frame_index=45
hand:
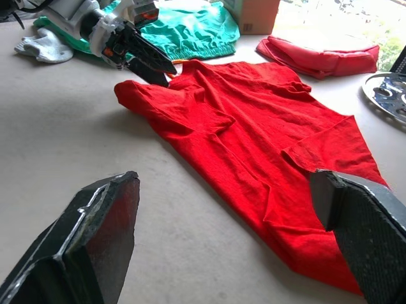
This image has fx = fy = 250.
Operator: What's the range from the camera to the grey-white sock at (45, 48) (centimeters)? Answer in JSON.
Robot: {"answer_cm": 45.8}
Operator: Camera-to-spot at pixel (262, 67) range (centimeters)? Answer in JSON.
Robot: {"answer_cm": 51.5}
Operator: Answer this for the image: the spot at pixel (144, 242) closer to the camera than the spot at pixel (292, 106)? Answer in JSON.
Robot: {"answer": true}
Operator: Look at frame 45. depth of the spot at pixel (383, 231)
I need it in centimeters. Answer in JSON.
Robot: {"answer_cm": 6.3}
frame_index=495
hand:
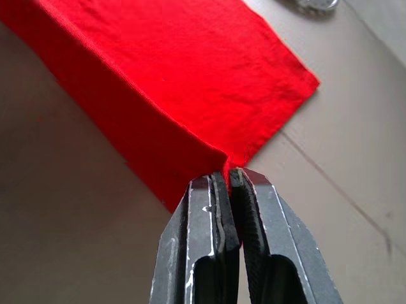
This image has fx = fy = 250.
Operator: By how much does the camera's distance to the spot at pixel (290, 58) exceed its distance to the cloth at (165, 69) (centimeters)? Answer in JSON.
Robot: {"answer_cm": 8.2}
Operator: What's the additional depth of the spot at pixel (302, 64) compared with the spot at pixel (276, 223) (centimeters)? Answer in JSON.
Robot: {"answer_cm": 25.9}
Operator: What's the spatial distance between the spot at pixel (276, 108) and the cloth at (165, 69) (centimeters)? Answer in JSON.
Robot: {"answer_cm": 12.4}
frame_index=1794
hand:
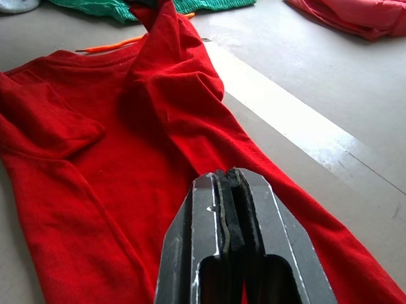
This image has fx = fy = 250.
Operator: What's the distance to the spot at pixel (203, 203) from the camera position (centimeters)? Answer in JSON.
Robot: {"answer_cm": 7.0}
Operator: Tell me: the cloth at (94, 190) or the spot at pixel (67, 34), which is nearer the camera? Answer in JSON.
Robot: {"answer": "cloth at (94, 190)"}
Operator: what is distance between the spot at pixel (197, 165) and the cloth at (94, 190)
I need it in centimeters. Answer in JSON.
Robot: {"answer_cm": 7.9}
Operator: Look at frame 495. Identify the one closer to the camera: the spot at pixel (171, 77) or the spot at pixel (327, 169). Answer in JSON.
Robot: {"answer": "spot at pixel (171, 77)"}
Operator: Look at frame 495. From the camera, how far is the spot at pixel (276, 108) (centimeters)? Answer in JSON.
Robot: {"answer_cm": 27.0}
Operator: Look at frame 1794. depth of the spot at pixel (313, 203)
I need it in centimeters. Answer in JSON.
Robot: {"answer_cm": 18.1}
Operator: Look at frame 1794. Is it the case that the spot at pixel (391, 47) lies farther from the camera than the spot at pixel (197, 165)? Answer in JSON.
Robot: {"answer": true}
